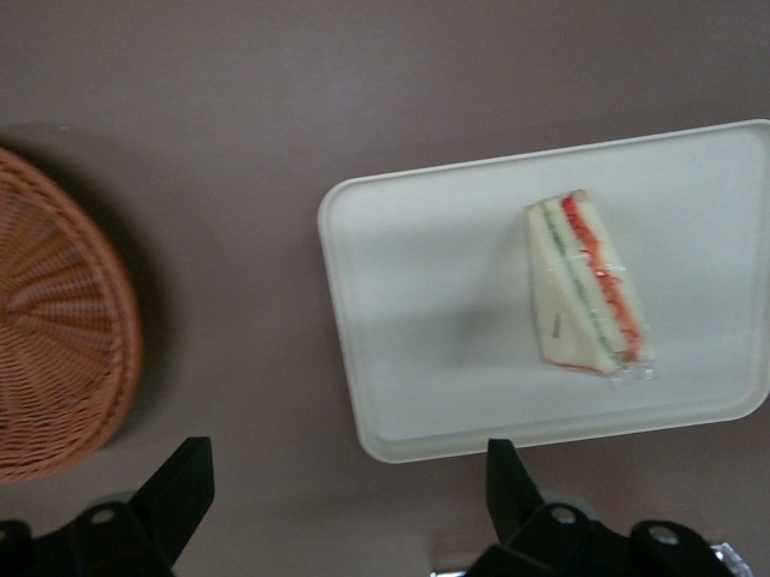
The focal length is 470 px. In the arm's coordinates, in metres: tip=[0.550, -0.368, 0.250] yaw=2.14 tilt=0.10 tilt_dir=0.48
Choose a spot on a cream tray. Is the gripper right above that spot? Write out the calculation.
Cream tray: pixel (433, 313)
Going straight down, the gripper lands at: (374, 281)
Gap right in the image: about 0.052 m
Gap up in the image: about -0.028 m
Image right, in the arm's axes = (cos(yaw), sin(yaw)) = (cos(2.14), sin(2.14)) = (-0.539, 0.842)
Image up, in the arm's axes = (-sin(yaw), cos(yaw)) = (-0.842, -0.539)
Move = gap right * image right + gap up * image up = 0.052 * (-0.539, 0.842) + (-0.028) * (-0.842, -0.539) = (-0.004, 0.059) m
New position = tip + move = (0.550, -0.368) + (-0.004, 0.059) = (0.546, -0.309) m
Length of the move = sqrt((-0.004)^2 + 0.059^2) = 0.059 m
Lined up (within 0.02 m)? 0.059 >= 0.02, so no
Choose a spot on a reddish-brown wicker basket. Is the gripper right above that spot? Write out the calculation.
Reddish-brown wicker basket: pixel (54, 326)
Going straight down, the gripper lands at: (374, 281)
Gap right in the image: about -0.274 m
Gap up in the image: about -0.035 m
Image right, in the arm's axes = (cos(yaw), sin(yaw)) = (cos(2.14), sin(2.14)) = (-0.539, 0.842)
Image up, in the arm's axes = (-sin(yaw), cos(yaw)) = (-0.842, -0.539)
Move = gap right * image right + gap up * image up = -0.274 * (-0.539, 0.842) + (-0.035) * (-0.842, -0.539) = (0.177, -0.212) m
New position = tip + move = (0.550, -0.368) + (0.177, -0.212) = (0.727, -0.580) m
Length of the move = sqrt(0.177^2 + (-0.212)^2) = 0.276 m
Lined up (within 0.02 m)? 0.276 >= 0.02, so no
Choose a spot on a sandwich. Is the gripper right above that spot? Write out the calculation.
Sandwich: pixel (588, 290)
Going straight down, the gripper lands at: (374, 281)
Gap right in the image: about 0.151 m
Gap up in the image: about 0.011 m
Image right, in the arm's axes = (cos(yaw), sin(yaw)) = (cos(2.14), sin(2.14)) = (-0.539, 0.842)
Image up, in the arm's axes = (-sin(yaw), cos(yaw)) = (-0.842, -0.539)
Move = gap right * image right + gap up * image up = 0.151 * (-0.539, 0.842) + 0.011 * (-0.842, -0.539) = (-0.091, 0.121) m
New position = tip + move = (0.550, -0.368) + (-0.091, 0.121) = (0.459, -0.247) m
Length of the move = sqrt((-0.091)^2 + 0.121^2) = 0.151 m
Lined up (within 0.02 m)? 0.151 >= 0.02, so no
